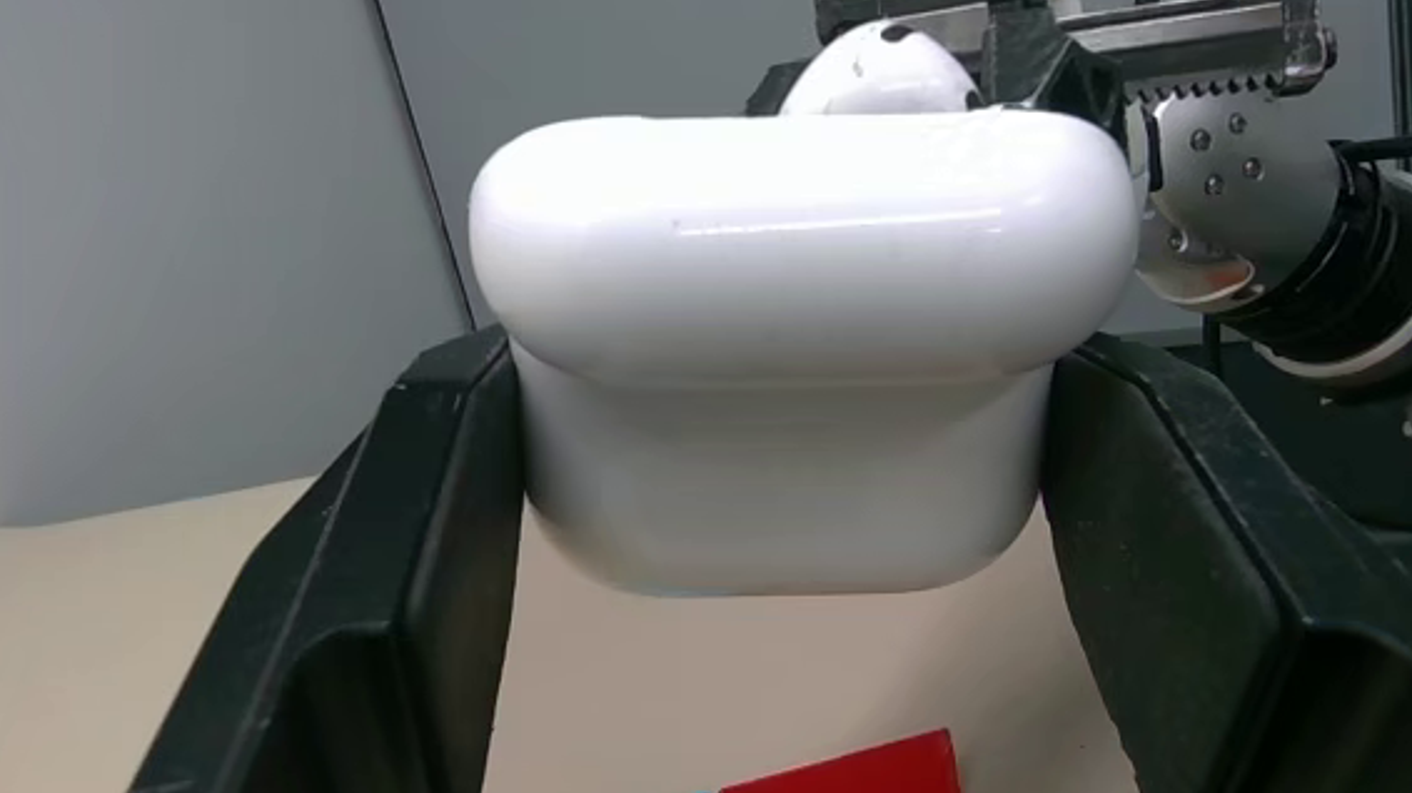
* **range to the white case (mm):** 73
* **the white case measured width (mm):** 46
